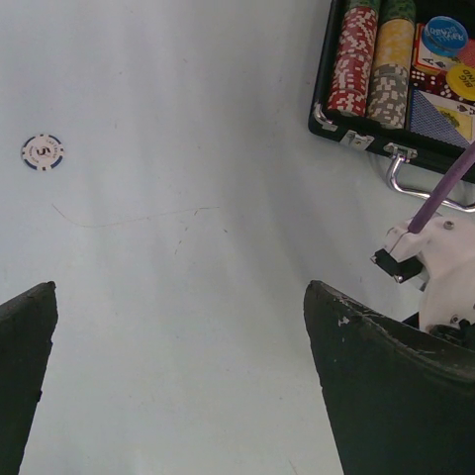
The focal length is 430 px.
Teleop here, how wide is the blue-and-white poker chip near [42, 147] so I can set the jaws? I need it in mm. A rough figure will do. Number only.

41

